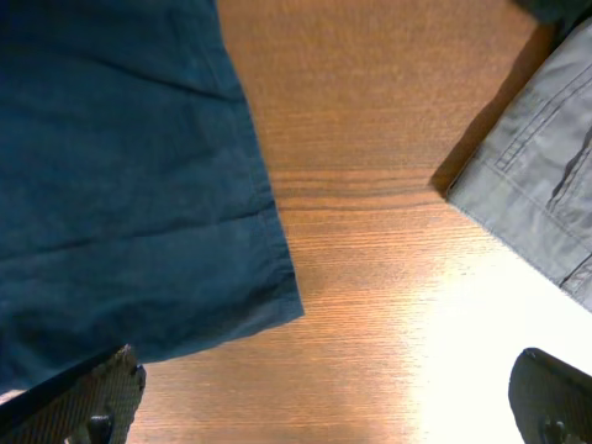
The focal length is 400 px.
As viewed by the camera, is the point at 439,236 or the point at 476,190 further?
the point at 439,236

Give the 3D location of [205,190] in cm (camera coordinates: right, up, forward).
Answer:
(-6.4, 2.2, 29.0)

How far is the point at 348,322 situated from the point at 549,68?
22.0 cm

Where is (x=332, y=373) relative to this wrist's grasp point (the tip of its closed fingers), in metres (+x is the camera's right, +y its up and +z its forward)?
(0.023, -0.085, 0.220)

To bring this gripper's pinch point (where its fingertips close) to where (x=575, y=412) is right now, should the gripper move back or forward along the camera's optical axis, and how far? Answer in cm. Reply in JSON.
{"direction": "back", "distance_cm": 2.6}

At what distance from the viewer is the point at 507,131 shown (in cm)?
25.0

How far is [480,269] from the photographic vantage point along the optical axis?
0.286m

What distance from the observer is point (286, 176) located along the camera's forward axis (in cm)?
28.4

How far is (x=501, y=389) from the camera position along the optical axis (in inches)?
12.05

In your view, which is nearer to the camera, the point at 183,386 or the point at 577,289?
the point at 577,289

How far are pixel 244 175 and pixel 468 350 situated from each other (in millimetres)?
216

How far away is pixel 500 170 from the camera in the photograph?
0.256 meters

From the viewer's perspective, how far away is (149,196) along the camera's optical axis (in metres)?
0.295

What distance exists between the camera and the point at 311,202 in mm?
286

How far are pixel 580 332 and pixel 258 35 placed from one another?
321 millimetres

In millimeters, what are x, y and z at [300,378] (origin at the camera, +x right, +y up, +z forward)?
(4, -124, 318)

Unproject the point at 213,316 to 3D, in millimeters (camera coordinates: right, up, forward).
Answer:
(-62, -72, 311)

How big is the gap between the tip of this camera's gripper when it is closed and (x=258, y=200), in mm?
203

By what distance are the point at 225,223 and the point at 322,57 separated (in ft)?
0.439

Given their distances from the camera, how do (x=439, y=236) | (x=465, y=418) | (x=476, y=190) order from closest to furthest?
(x=476, y=190)
(x=439, y=236)
(x=465, y=418)

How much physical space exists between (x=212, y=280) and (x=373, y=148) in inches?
6.00

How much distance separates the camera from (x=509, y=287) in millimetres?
287

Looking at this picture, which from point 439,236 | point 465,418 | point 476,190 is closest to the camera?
point 476,190

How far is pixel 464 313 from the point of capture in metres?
0.295

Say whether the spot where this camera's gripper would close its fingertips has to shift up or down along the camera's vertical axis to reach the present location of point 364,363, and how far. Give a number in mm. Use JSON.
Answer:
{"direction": "down", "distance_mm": 76}

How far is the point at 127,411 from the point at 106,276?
24.0 cm

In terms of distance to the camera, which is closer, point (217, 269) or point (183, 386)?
point (217, 269)
